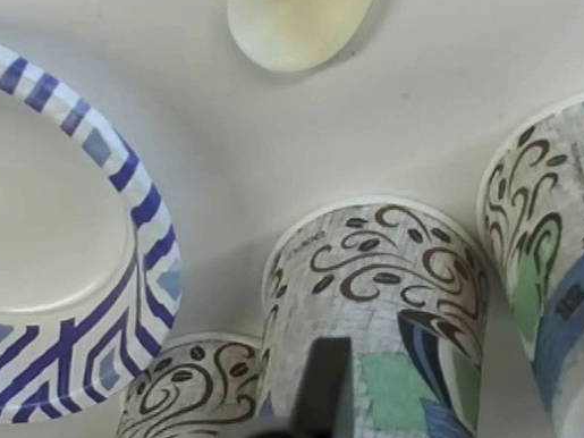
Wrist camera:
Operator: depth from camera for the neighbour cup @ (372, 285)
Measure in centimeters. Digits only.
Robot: 26.8
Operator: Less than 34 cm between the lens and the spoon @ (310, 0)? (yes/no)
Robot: Yes.
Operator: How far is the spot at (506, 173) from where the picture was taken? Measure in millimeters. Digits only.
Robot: 270
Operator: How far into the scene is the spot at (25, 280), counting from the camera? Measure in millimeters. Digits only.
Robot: 330
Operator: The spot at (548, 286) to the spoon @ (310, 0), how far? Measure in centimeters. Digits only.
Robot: 11.1
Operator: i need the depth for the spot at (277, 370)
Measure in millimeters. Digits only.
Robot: 254
